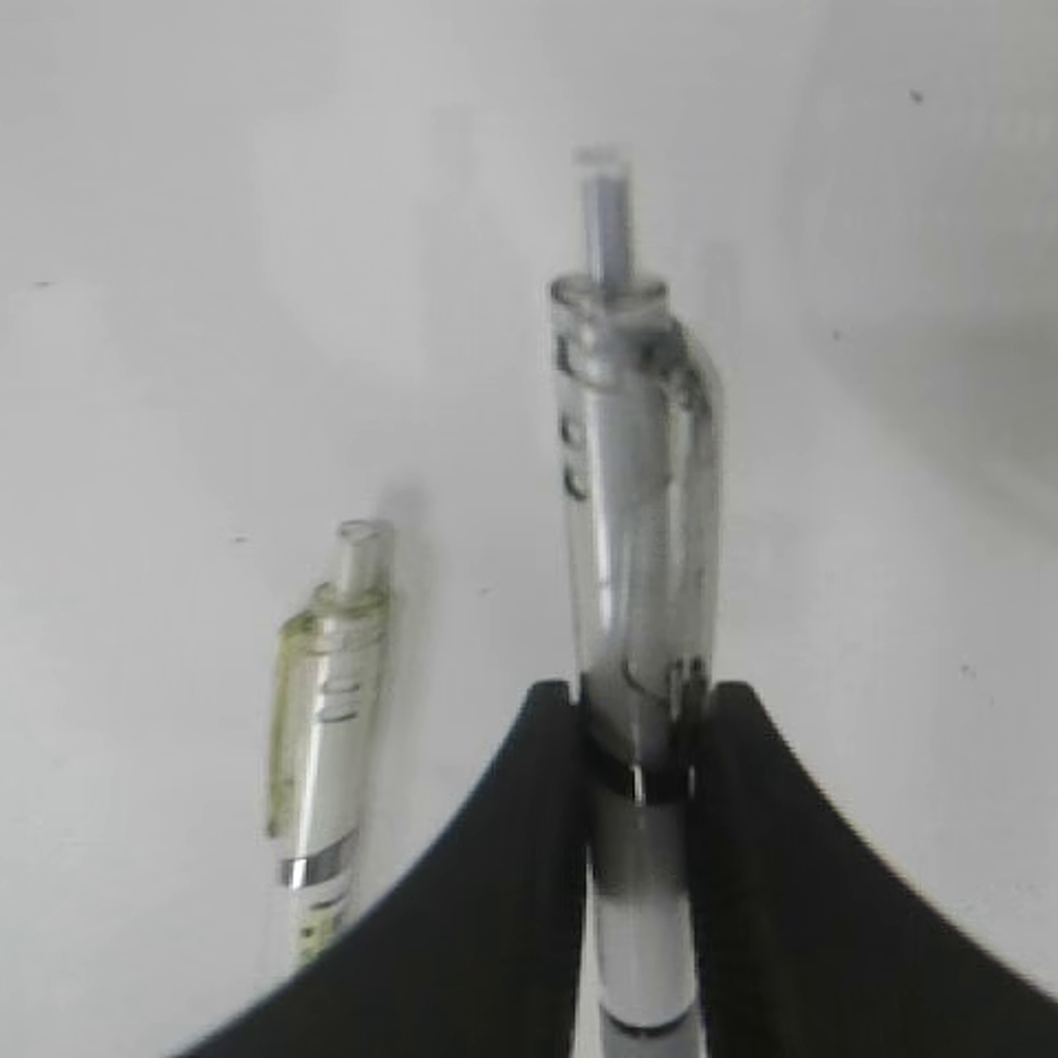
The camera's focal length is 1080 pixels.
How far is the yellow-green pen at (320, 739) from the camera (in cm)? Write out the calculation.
Real size ≈ 1.5 cm
Endpoints: (270, 734), (371, 745)
Size in the image = √((371 − 270)² + (745 − 734)²) = 102 px
Distance = focal length × real size ÷ size in the image = 1080 × 1.5 ÷ 102 = 15.9 cm
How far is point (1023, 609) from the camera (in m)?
0.163
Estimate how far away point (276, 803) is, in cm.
17.3
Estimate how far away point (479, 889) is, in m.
0.078
